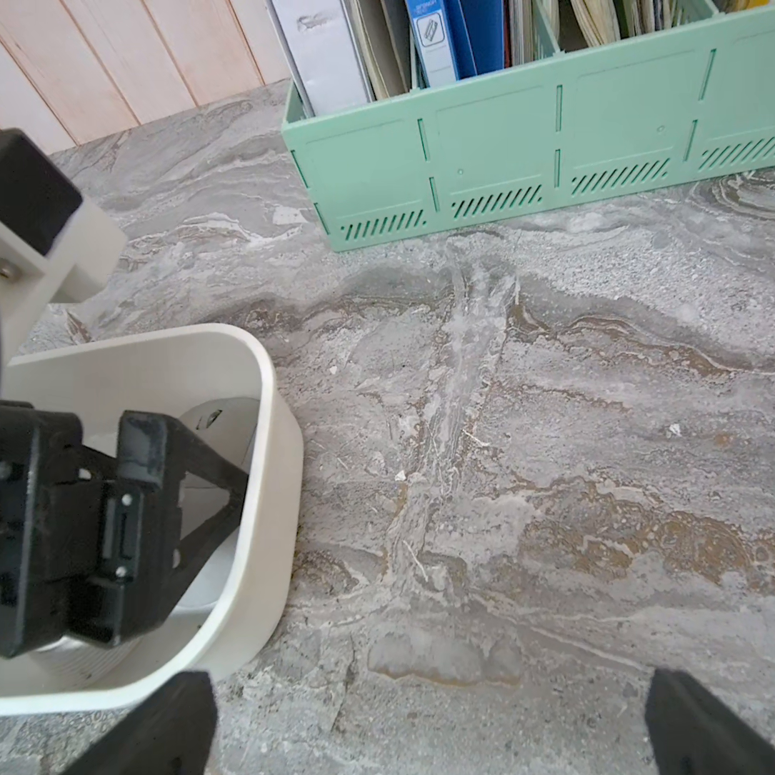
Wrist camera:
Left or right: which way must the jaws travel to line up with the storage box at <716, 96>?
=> Right
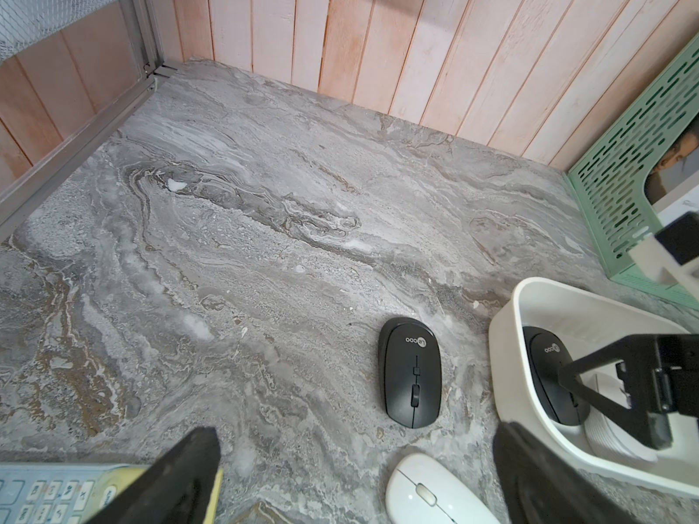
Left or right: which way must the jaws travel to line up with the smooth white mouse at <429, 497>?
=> Right
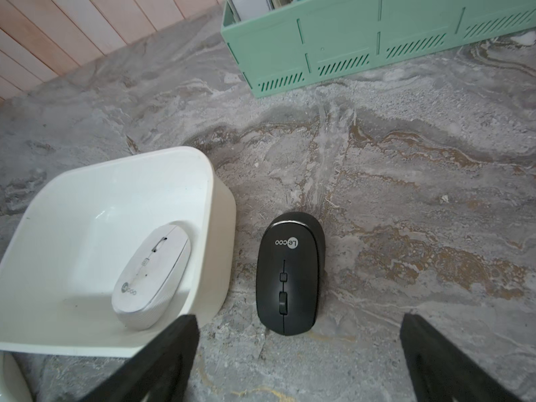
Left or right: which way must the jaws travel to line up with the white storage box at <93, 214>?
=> Left
